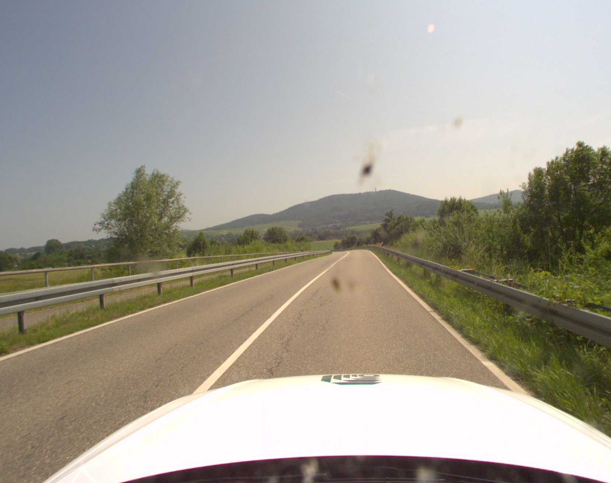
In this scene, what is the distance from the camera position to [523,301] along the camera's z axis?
186 inches

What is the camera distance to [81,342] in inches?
227

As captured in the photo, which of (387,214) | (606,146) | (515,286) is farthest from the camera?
(387,214)

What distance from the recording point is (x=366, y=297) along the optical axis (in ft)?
28.4

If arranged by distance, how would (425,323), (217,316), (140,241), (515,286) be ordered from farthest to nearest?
(140,241), (217,316), (425,323), (515,286)

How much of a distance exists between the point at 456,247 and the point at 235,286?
390 inches

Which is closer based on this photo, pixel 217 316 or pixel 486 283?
pixel 486 283

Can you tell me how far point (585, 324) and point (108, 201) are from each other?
30.5 m

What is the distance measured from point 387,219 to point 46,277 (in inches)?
2034

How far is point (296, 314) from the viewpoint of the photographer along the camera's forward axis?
7.15m

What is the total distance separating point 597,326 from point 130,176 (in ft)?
90.2

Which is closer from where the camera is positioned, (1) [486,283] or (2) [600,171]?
(1) [486,283]

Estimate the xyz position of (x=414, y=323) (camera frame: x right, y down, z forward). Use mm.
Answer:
(1883, 1391, 5967)

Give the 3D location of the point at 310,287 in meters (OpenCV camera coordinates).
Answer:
(0.21, 1.41, 11.25)

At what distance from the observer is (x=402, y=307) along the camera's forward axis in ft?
23.9

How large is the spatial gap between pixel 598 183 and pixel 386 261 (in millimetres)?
11881

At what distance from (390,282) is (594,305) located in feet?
26.1

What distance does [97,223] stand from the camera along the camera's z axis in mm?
27194

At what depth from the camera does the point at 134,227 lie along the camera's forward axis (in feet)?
85.7

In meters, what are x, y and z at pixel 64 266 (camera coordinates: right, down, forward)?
(-7.82, 0.80, 12.77)

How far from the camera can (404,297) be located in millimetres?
8581

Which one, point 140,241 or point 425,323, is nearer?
point 425,323

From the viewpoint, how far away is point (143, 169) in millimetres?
26024
